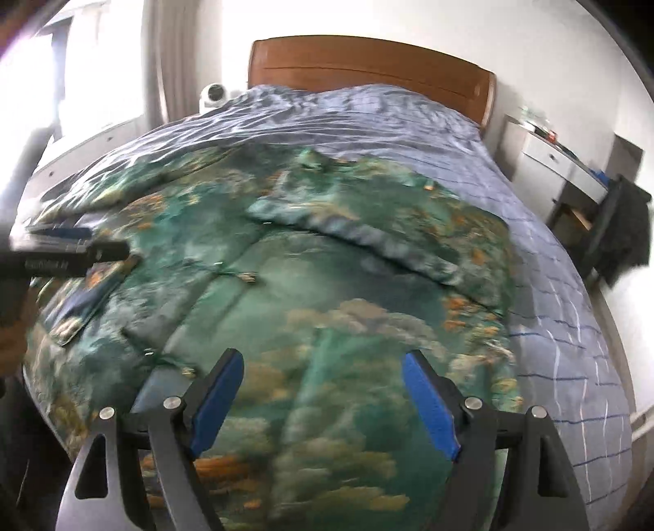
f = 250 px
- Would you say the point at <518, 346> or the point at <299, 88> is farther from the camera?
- The point at <299, 88>.
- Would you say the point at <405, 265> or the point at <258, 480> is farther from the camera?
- The point at <405, 265>.
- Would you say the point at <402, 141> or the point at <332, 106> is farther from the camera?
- The point at <332, 106>.
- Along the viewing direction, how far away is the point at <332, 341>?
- ~17.3cm.
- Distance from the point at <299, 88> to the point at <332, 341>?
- ~186.1cm.
